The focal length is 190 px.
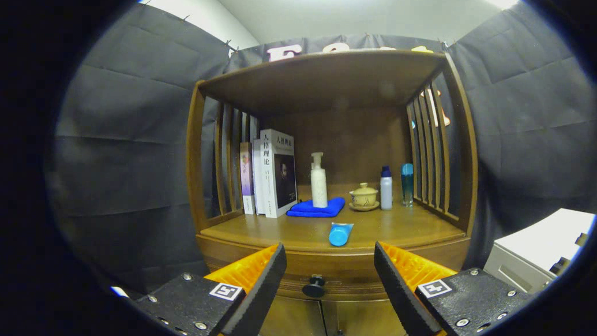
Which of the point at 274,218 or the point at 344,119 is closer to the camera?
the point at 274,218

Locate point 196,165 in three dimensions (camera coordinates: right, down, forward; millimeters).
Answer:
(-238, -5, 394)

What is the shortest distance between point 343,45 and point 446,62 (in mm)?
1400

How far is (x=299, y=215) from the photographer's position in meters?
0.51

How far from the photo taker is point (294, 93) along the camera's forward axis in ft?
1.56

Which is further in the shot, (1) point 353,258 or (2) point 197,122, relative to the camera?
(2) point 197,122

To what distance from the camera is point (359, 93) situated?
479 millimetres

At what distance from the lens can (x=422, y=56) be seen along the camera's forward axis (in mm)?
252

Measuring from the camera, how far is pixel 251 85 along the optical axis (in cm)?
41.0

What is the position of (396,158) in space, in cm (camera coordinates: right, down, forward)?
(33.7, -3.8, 59.0)

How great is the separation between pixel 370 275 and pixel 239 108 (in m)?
0.61

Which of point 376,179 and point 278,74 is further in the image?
point 376,179

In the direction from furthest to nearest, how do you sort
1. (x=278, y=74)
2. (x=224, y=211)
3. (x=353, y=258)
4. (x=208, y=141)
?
1. (x=208, y=141)
2. (x=224, y=211)
3. (x=278, y=74)
4. (x=353, y=258)

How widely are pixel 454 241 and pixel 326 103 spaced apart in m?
0.55

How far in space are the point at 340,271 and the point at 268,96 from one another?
1.660 ft

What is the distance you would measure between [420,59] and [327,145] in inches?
17.59

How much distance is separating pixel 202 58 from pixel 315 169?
1.24 metres

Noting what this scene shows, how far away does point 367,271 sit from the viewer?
0.25m

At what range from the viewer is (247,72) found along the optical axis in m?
0.35

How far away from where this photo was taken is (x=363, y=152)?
0.62 metres

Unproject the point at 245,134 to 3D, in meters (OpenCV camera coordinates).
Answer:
(-0.177, -0.125, 0.596)

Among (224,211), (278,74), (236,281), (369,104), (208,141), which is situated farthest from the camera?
(208,141)

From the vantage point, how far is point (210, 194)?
1.01 metres
